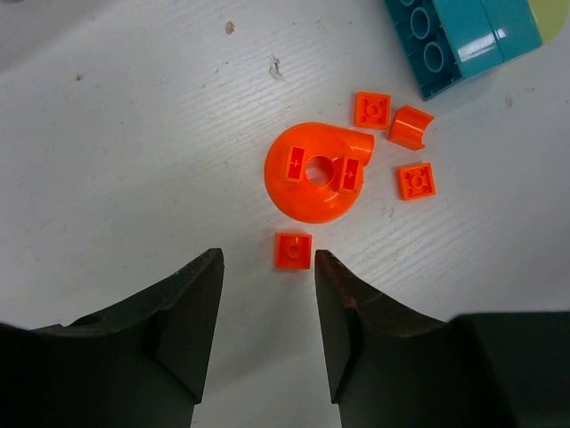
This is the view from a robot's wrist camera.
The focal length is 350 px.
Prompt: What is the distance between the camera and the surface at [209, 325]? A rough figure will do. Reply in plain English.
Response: The surface at [209, 325] is at a depth of 12 cm.

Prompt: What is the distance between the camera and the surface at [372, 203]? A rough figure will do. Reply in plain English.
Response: The surface at [372, 203] is at a depth of 17 cm.

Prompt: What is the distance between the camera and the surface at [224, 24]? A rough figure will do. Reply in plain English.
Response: The surface at [224, 24] is at a depth of 16 cm.

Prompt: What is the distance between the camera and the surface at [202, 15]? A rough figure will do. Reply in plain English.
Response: The surface at [202, 15] is at a depth of 16 cm.

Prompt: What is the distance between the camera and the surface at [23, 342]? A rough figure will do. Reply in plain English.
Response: The surface at [23, 342] is at a depth of 4 cm.

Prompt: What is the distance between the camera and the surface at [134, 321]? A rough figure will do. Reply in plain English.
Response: The surface at [134, 321] is at a depth of 7 cm.

